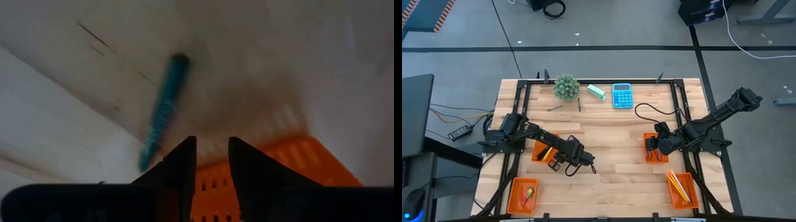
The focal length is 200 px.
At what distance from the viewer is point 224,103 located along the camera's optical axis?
10.1 centimetres

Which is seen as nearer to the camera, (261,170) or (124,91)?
(261,170)

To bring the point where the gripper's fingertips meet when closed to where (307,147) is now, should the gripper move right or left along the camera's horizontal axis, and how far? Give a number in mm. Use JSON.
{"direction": "right", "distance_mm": 53}

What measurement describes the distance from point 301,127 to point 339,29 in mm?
57

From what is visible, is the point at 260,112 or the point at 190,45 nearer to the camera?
the point at 190,45

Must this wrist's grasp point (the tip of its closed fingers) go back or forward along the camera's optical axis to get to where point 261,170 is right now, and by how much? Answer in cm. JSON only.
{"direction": "back", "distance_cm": 4.1}

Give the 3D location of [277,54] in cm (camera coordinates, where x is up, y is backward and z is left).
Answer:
(2.5, -8.5, -3.4)

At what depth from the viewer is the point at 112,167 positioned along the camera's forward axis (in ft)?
0.44

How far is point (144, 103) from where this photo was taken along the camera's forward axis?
99mm

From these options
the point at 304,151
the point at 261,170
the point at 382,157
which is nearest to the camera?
the point at 261,170

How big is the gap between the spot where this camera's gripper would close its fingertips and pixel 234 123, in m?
0.02

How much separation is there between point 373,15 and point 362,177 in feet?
0.47

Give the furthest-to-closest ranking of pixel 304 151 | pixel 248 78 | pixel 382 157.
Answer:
pixel 382 157 → pixel 304 151 → pixel 248 78

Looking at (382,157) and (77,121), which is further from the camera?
(382,157)

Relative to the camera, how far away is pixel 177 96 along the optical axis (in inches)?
3.79

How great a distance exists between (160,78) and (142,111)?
0.02 meters

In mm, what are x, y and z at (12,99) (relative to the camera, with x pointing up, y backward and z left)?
(6, -93, 88)

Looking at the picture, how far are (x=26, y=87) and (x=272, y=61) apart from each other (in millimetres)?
110

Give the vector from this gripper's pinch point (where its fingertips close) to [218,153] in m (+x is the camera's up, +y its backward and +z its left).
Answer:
(-0.008, -0.020, -0.003)

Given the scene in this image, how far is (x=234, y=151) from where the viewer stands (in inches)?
3.62

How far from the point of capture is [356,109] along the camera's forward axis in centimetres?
11.0

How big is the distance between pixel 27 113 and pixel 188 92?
82 mm

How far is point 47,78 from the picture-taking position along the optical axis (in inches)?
3.40

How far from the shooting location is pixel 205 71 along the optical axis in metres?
0.09

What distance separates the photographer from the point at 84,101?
3.79 inches

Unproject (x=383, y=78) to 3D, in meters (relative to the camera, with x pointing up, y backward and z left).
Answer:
(0.017, -0.096, -0.090)

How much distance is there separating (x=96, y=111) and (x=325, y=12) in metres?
0.11
